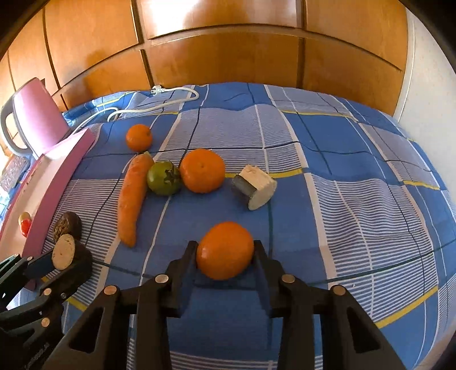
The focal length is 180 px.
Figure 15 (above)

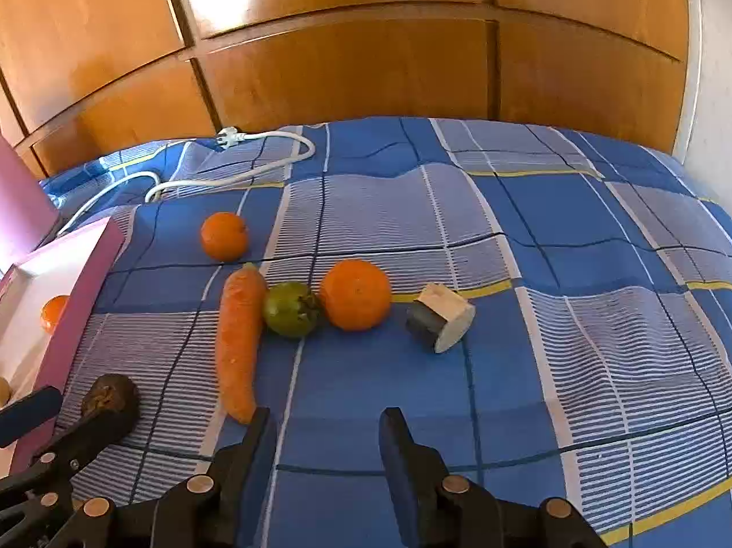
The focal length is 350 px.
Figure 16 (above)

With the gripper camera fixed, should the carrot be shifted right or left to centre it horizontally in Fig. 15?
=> right
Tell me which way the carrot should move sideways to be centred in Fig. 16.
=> right
